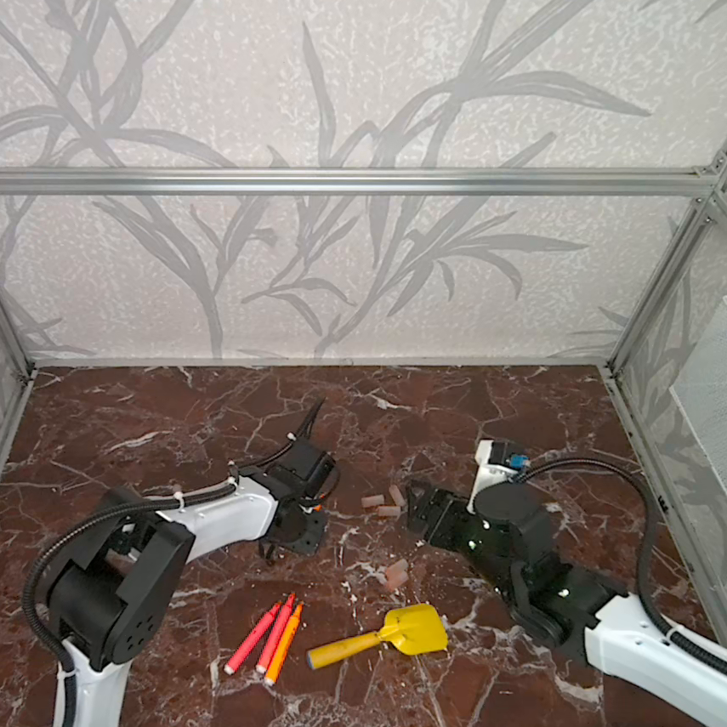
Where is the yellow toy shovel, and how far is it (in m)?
(416, 629), 0.898 m
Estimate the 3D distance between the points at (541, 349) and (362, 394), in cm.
39.0
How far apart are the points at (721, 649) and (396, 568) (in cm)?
49.2
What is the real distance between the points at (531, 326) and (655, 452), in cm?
32.7
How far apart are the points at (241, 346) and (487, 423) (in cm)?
49.8
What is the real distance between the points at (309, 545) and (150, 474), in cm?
33.9
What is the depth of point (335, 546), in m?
0.987
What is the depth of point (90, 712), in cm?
57.9
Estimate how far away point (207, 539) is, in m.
0.609
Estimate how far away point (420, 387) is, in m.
1.210
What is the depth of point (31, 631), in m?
0.513
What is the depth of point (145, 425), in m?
1.143
